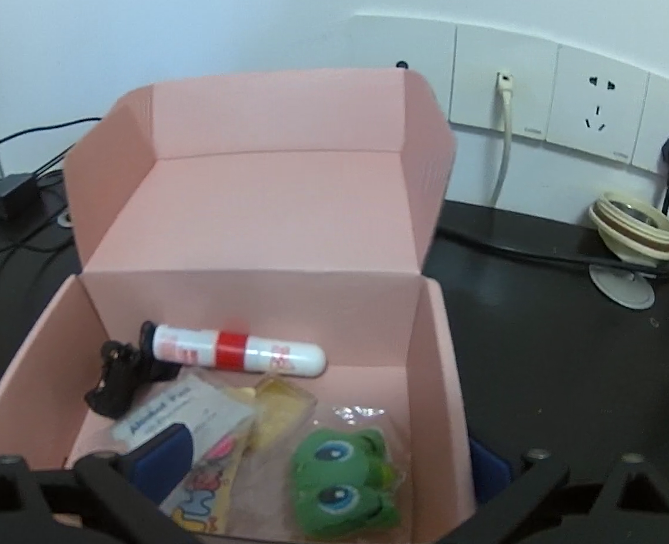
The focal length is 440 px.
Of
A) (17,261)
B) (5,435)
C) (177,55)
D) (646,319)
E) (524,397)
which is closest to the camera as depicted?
(5,435)

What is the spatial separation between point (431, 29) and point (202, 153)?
211 millimetres

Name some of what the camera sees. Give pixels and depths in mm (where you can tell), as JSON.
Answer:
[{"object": "green frog toy", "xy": [345, 479], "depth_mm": 147}, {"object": "yellow packet", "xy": [283, 405], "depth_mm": 185}, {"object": "alcohol pad packet", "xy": [186, 411], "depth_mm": 173}, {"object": "red band", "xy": [239, 352]}, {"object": "black clip", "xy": [118, 379], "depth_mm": 182}, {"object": "open pink box", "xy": [250, 232], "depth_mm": 211}]

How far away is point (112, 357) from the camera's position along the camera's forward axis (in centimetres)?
18.6

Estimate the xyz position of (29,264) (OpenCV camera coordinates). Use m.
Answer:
(-0.264, -0.015, 0.312)

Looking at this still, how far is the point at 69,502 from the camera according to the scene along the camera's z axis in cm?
6.6

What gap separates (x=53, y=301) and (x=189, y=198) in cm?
9.6

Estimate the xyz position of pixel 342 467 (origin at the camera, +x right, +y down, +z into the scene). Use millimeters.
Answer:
(3, 73, 151)

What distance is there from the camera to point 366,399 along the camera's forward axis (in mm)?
199

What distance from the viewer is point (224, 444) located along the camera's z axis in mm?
159

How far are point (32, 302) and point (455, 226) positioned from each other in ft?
1.096

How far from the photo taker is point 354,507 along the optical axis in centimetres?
13.8

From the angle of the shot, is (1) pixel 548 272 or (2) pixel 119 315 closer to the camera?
(2) pixel 119 315

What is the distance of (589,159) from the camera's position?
1.091 feet

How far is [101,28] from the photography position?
37.7 cm

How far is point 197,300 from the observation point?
20.1cm

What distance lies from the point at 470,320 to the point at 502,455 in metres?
0.165

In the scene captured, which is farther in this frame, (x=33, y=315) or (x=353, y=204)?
(x=33, y=315)
